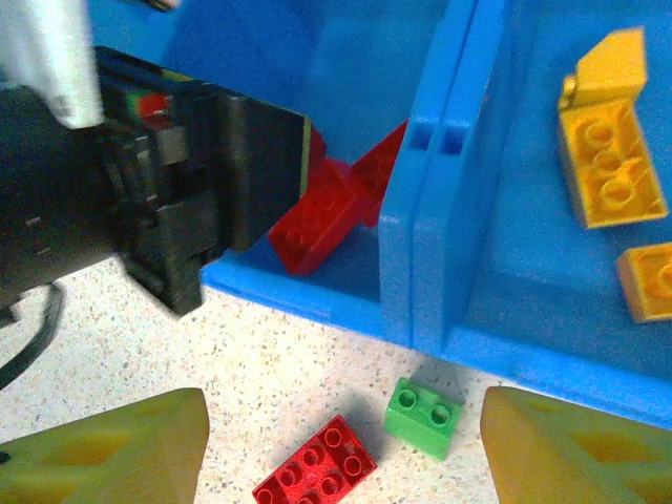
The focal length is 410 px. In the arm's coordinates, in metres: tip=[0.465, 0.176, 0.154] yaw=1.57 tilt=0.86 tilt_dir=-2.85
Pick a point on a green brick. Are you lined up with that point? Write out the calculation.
Green brick: pixel (423, 417)
Spot straight below the gripper: (417, 407)
Error right in the picture ~ 0.002 m
Error up in the picture ~ -0.004 m
Picture right, in the arm's axes = (cos(yaw), sin(yaw)) = (cos(1.57), sin(1.57)) = (0.001, 1.000)
Picture up, in the arm's axes = (-sin(yaw), cos(yaw)) = (-1.000, 0.001)
Move = error right * picture right + error up * picture up = 0.002 * (0.001, 1.000) + (-0.004) * (-1.000, 0.001) = (0.004, 0.002) m
Target = tip + move = (0.465, 0.176) + (0.004, 0.002) = (0.469, 0.178) m
Length of the move = sqrt(0.004**2 + 0.002**2) = 0.004 m
Lined up (within 0.02 m)? 0.004 < 0.02, so yes
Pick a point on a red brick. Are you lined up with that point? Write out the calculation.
Red brick: pixel (316, 476)
Spot straight below the gripper: (417, 407)
Error right in the picture ~ -0.056 m
Error up in the picture ~ -0.033 m
Picture right, in the arm's axes = (cos(yaw), sin(yaw)) = (cos(1.57), sin(1.57)) = (0.001, 1.000)
Picture up, in the arm's axes = (-sin(yaw), cos(yaw)) = (-1.000, 0.001)
Move = error right * picture right + error up * picture up = -0.056 * (0.001, 1.000) + (-0.033) * (-1.000, 0.001) = (0.033, -0.056) m
Target = tip + move = (0.465, 0.176) + (0.033, -0.056) = (0.498, 0.120) m
Length of the move = sqrt(0.033**2 + (-0.056)**2) = 0.065 m
Lined up (within 0.02 m)? 0.065 >= 0.02, so no
